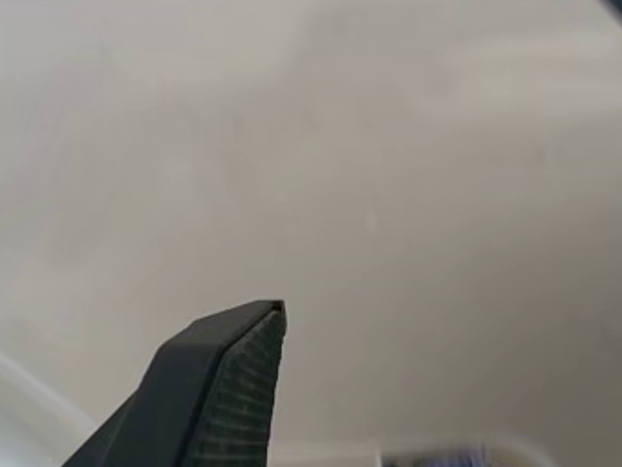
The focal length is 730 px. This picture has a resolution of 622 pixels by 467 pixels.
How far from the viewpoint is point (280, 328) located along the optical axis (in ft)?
0.344

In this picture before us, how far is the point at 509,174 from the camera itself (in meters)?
0.248

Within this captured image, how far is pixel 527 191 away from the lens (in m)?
0.239

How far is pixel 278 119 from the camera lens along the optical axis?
29.4 centimetres

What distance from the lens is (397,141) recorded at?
0.890 ft

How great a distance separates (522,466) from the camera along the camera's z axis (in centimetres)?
15.0

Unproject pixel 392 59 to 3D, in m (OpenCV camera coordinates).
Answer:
(0.037, -0.077, 0.326)

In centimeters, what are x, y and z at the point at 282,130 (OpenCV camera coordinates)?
(-1.0, -3.9, 28.5)

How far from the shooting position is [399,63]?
323mm

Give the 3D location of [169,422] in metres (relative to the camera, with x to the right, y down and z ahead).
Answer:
(-0.013, 0.018, 0.069)

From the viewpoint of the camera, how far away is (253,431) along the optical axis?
0.087 metres

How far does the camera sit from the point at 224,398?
75mm
